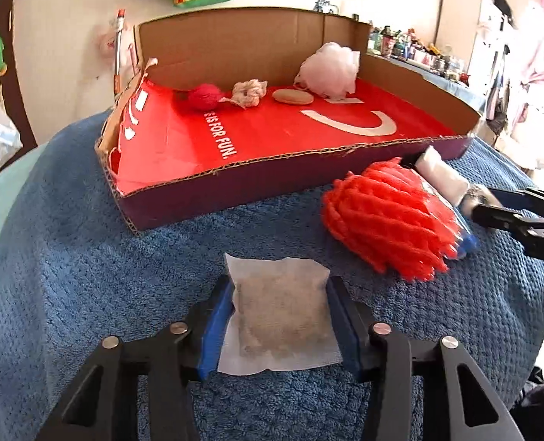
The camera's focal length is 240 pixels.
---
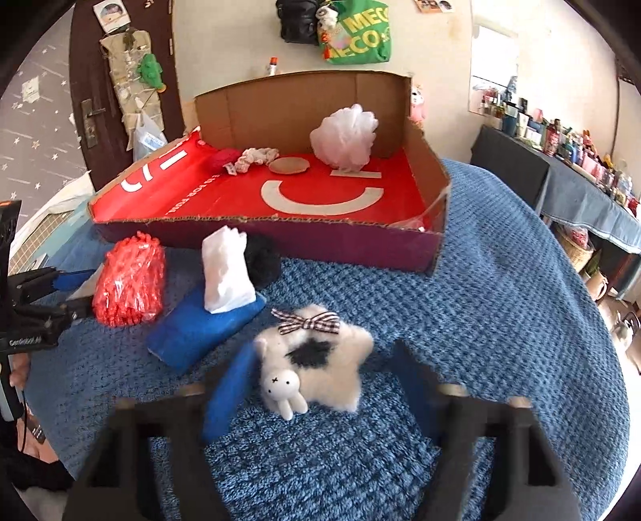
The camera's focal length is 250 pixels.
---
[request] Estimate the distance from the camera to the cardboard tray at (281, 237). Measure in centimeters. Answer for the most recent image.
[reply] 15 centimetres
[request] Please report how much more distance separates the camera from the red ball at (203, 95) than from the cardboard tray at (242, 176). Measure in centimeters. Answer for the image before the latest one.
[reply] 12 centimetres
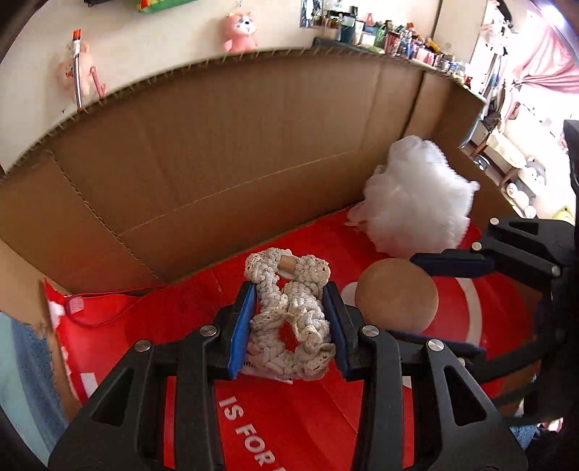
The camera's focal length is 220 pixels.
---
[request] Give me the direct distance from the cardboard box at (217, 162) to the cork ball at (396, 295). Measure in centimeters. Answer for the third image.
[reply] 12 centimetres
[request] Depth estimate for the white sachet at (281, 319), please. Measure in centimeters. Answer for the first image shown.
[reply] 10 centimetres
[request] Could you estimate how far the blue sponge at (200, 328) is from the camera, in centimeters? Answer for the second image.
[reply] 13 centimetres
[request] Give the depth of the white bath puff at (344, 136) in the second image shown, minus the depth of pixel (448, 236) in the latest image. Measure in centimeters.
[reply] 12 centimetres
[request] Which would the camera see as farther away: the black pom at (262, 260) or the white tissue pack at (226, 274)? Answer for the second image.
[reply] The black pom
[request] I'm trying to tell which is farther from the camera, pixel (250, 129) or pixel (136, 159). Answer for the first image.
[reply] Pixel (250, 129)
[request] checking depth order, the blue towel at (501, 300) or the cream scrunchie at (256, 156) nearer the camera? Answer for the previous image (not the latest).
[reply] The blue towel
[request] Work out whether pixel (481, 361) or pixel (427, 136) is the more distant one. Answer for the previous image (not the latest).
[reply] Pixel (427, 136)
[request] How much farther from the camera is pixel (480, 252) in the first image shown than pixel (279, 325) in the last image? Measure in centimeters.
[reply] 4 centimetres
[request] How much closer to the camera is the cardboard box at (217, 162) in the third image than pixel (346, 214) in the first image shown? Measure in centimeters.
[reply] 2 centimetres
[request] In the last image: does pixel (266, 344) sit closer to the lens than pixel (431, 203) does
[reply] Yep
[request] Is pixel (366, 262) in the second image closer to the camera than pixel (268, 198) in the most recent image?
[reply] Nope
